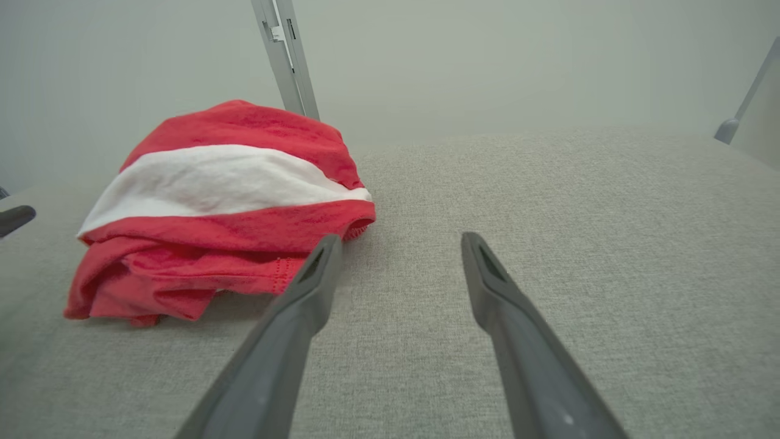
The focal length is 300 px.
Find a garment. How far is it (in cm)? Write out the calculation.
Position in the image: (219, 208)
Edges: (88, 248), (355, 165)
Size in the image = √((355 − 88)² + (248 − 165)²) = 280 px
True size ≈ 16.6 cm
Distance from the camera = focal length × true size ÷ size in the image = 300 × 16.6 ÷ 280 = 17.8 cm
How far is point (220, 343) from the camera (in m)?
0.176
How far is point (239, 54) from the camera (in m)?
0.607
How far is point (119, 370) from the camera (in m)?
0.170
